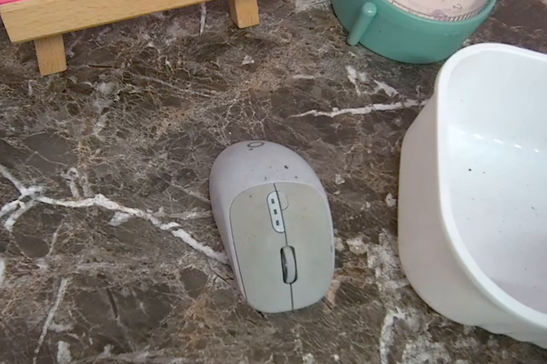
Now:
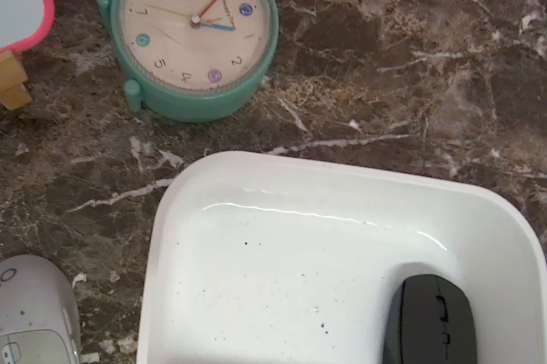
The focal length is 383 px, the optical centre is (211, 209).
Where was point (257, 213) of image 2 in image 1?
[475, 145]
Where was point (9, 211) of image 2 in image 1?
[236, 107]
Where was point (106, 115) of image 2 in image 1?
[323, 46]
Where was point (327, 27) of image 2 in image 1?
[515, 10]
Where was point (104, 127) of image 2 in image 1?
[322, 54]
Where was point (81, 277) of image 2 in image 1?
hidden
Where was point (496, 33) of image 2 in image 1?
out of view
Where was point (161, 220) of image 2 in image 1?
[443, 86]
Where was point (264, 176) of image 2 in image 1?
[510, 87]
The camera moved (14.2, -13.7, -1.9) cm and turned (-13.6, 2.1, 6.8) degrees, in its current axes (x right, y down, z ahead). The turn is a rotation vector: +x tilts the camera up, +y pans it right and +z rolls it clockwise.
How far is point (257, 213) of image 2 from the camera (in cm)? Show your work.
Match in image 1: (475, 145)
Lens distortion: small
With the camera's turn undone = (475, 145) rotated by (13.6, -2.1, -6.8) degrees = (460, 16)
Parallax in x = 460 - 257 = 203 px
Pixels from centre = 460 - 211 = 249 px
Depth = (focal length * move right - pixels from centre * move ahead) / parallax = (383 * 14.2 - 249 * (-1.9)) / 203 = (5438.6 - (-473.1)) / 203 = 5911.7 / 203 = 29.1 cm
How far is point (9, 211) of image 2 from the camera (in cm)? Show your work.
Match in image 1: (236, 107)
Lens distortion: small, but non-square pixels can throw off triangulation
Estimated depth: about 27.6 cm
